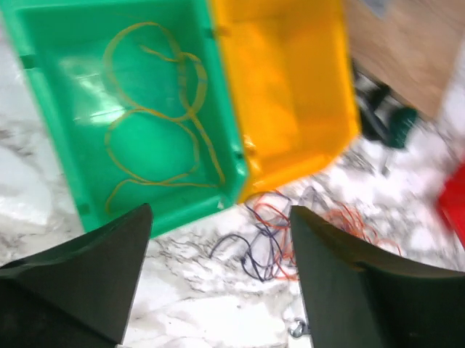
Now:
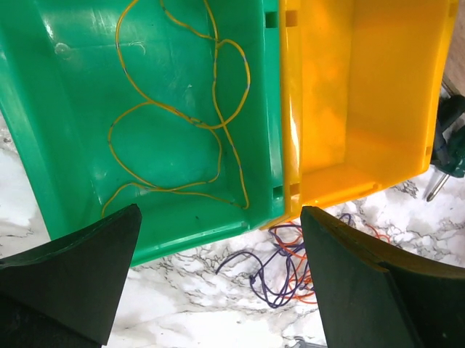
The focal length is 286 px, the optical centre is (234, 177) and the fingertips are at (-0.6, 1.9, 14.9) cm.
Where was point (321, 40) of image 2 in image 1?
[260, 54]
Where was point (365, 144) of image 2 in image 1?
[311, 128]
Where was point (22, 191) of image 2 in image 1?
[40, 194]
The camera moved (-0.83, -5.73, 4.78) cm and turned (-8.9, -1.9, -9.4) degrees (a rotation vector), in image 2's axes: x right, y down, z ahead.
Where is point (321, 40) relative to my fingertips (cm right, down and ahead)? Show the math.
In image 1: (260, 54)
Lens distortion: small
Without the rotation = (260, 54) rotated by (8.9, 1.9, 9.4) degrees = (298, 4)
Parallax in y = 4 - 40 = -36 px
Pixels from centre = 4 - 177 = -173 px
Depth = (focal length * move down - pixels from centre * move ahead) / parallax = (286 * (-5.73) - (-173) * 4.78) / (-36) = (-1638.78 - (-826.94)) / (-36) = -811.84 / (-36) = 22.6 cm
Right of the camera = (x - centre x) * depth / focal length = (321 - 234) * 22.6 / 286 = 6.9 cm
Down from the camera = (y - centre y) * depth / focal length = (40 - 177) * 22.6 / 286 = -10.8 cm
Offset = (right, down, depth) - fingertips = (6.9, -10.8, 22.6) - (-0.6, 1.9, 14.9) = (7.5, -12.7, 7.7) cm
If I closed now, would that point be between the fingertips? no
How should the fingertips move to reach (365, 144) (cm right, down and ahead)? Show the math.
In image 1: (311, 128)
Lens distortion: small
Without the rotation = (311, 128) rotated by (8.9, 1.9, 9.4) degrees = (335, 95)
Parallax in y = 95 - 144 = -49 px
Pixels from centre = 95 - 177 = -82 px
Depth = (focal length * move down - pixels from centre * move ahead) / parallax = (286 * (-5.73) - (-82) * 4.78) / (-49) = (-1638.78 - (-391.96)) / (-49) = -1246.82 / (-49) = 25.4 cm
Right of the camera = (x - centre x) * depth / focal length = (365 - 234) * 25.4 / 286 = 11.6 cm
Down from the camera = (y - centre y) * depth / focal length = (144 - 177) * 25.4 / 286 = -2.9 cm
Offset = (right, down, depth) - fingertips = (11.6, -2.9, 25.4) - (-0.6, 1.9, 14.9) = (12.2, -4.8, 10.5) cm
If I closed now, would that point be between the fingertips? no
